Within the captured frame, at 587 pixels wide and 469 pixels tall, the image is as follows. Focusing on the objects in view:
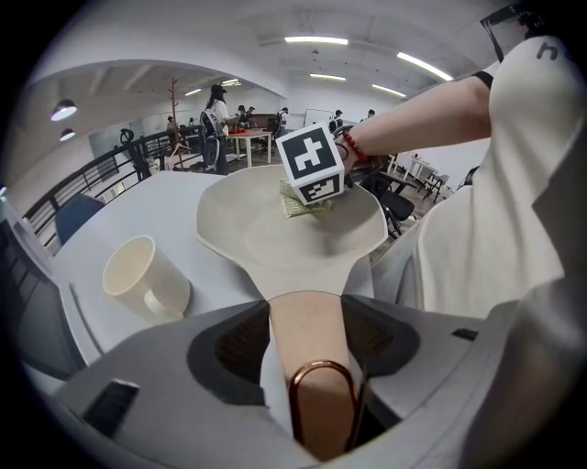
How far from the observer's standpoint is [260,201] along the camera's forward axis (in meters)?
0.315

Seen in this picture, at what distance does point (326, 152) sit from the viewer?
0.486ft

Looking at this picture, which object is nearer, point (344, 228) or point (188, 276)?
point (188, 276)

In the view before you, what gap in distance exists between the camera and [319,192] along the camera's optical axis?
0.186 m

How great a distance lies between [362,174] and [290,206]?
17.4 cm

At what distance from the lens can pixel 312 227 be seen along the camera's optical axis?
299mm

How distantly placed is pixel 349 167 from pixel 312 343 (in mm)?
228

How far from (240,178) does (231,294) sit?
8.96 inches

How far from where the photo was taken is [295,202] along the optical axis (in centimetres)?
32.3

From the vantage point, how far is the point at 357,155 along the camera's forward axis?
0.201 m

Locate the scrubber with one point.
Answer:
(302, 208)

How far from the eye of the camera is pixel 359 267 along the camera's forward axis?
9.25 inches

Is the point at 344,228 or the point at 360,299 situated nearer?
the point at 360,299

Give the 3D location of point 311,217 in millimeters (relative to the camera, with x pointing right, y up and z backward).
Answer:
(19, 29, -321)

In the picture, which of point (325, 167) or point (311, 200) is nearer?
point (325, 167)

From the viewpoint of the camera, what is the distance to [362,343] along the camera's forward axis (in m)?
0.063

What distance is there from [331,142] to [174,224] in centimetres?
37.0

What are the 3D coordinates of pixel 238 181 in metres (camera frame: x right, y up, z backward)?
(-0.138, 0.102, -0.267)
